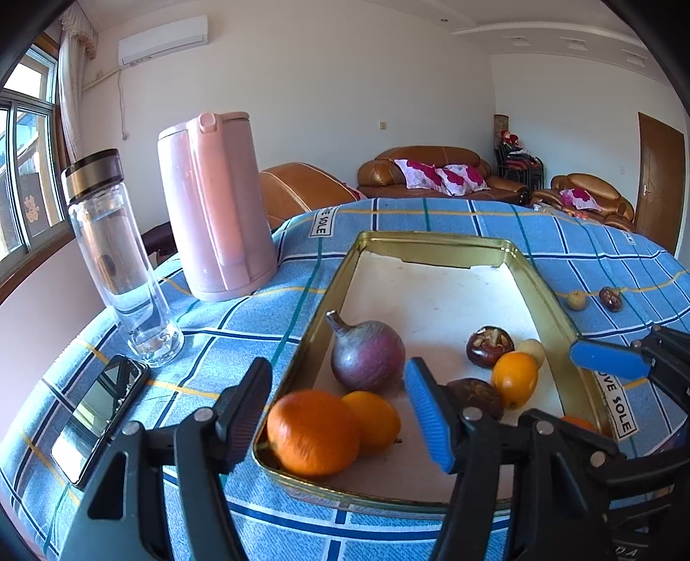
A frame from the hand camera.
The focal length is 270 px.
Compute the depth of the surface at x=487, y=161 in camera coordinates. Report lengths in cm.
Answer: 324.8
camera to the surface at x=378, y=123 distance pls
Report lengths in cm.
Answer: 237.3
In this picture, how far from the camera is the surface at x=559, y=328 in cm?
Answer: 15.3
